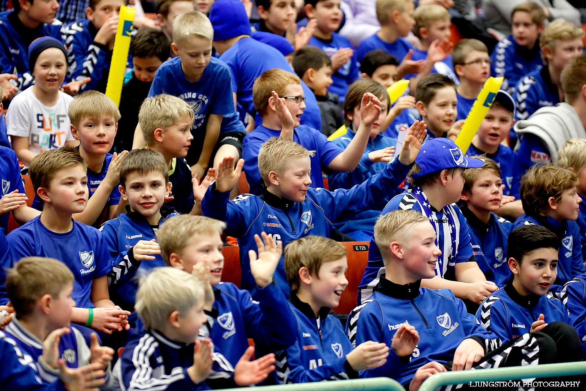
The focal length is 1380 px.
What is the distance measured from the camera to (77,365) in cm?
551

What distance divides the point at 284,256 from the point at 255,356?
1.71ft

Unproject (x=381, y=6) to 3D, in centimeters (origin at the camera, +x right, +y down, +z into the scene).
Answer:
(95, -203, 1487)

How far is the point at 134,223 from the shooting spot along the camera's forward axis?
7465 millimetres

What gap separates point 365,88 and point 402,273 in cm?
353

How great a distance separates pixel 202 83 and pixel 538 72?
5562 mm

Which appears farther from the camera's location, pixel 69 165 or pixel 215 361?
pixel 69 165

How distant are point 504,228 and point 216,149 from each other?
2172mm

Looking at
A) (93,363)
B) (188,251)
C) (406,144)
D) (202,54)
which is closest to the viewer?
(93,363)

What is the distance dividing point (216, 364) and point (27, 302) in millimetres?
823

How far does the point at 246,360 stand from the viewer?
5395mm

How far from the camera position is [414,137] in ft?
26.2

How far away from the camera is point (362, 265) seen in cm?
820

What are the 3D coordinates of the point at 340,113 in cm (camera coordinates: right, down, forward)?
(41, -72, 1217)

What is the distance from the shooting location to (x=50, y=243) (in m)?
6.76

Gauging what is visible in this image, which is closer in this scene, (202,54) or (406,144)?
(406,144)

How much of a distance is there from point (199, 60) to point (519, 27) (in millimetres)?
7325

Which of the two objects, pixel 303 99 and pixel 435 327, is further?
pixel 303 99

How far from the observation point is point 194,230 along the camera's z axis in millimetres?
6055

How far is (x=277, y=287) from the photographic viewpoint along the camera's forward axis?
570 cm

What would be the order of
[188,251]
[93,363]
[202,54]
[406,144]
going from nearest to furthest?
1. [93,363]
2. [188,251]
3. [406,144]
4. [202,54]

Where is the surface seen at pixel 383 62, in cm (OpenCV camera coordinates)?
(84, -123, 1282)

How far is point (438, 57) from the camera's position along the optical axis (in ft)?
44.0
